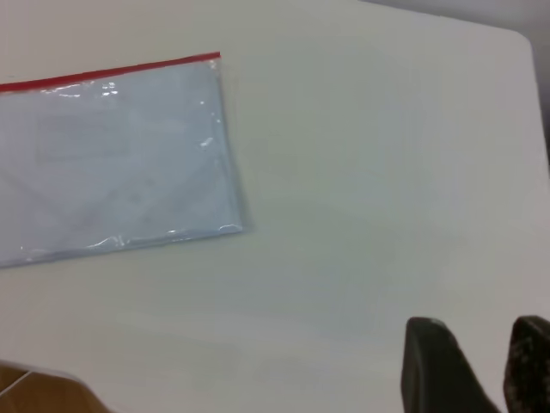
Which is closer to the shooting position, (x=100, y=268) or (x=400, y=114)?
(x=100, y=268)

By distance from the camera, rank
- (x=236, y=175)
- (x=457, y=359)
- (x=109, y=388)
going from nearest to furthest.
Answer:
(x=457, y=359), (x=109, y=388), (x=236, y=175)

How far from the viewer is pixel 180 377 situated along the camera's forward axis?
1.462 ft

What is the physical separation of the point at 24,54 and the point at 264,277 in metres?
0.397

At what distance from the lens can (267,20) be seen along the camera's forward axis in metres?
0.685

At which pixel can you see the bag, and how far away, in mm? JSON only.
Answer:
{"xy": [120, 154], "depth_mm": 562}

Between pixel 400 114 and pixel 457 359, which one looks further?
pixel 400 114

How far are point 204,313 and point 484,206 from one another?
313 millimetres

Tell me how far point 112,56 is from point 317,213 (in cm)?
31.8

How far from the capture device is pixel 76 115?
1.915 ft

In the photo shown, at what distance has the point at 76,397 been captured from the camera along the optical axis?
0.444 m

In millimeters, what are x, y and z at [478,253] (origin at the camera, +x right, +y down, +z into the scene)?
(208, 43, 528)

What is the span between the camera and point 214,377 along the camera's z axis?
44.7 cm

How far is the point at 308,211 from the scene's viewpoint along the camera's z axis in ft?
1.768

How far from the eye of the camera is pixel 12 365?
445mm

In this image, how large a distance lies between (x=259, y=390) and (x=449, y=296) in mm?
201

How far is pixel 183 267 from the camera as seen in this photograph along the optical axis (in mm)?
498

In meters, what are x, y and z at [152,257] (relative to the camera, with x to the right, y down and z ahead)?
(-0.113, 0.045, 0.501)
